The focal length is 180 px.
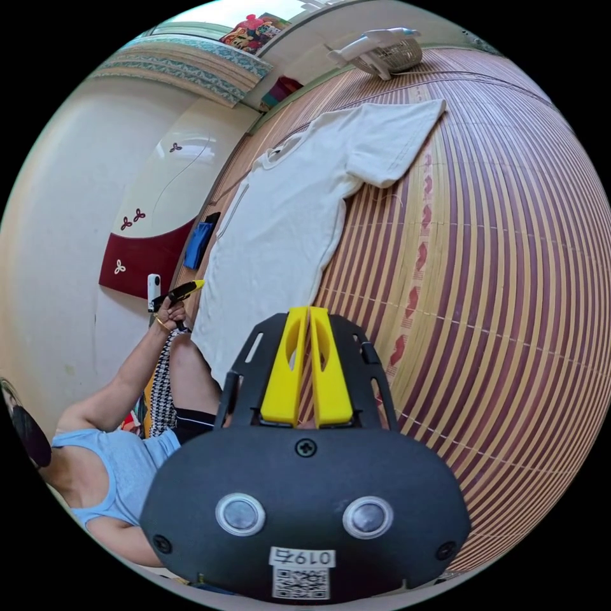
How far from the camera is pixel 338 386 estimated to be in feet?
0.225

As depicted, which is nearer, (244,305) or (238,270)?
(244,305)

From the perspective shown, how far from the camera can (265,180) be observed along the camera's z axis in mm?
411

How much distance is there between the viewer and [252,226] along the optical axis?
387 mm

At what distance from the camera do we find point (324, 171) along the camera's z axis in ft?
0.795

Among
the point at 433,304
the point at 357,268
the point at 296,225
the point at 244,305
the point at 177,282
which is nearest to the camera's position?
the point at 433,304

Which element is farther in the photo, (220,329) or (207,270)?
(207,270)

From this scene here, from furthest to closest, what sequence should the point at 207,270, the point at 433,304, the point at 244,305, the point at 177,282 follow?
the point at 177,282
the point at 207,270
the point at 244,305
the point at 433,304

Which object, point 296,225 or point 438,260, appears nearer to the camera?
point 438,260

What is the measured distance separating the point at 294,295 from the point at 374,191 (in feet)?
0.554

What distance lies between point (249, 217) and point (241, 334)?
0.991 ft

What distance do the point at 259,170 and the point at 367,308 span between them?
581 millimetres

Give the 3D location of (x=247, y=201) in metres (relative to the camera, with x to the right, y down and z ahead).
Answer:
(-0.180, -0.324, 0.461)

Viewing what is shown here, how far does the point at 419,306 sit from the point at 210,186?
1548 mm

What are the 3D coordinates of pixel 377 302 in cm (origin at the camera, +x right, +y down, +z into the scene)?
(6.5, -0.7, 15.9)

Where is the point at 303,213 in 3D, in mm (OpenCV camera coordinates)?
(-5, -151, 257)

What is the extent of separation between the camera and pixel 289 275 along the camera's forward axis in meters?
0.255

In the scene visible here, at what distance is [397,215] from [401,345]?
12.9 cm

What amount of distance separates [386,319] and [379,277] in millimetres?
41

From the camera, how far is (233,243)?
17.77 inches

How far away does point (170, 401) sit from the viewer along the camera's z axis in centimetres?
73.7

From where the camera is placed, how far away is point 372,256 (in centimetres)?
17.1

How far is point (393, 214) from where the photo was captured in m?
0.158
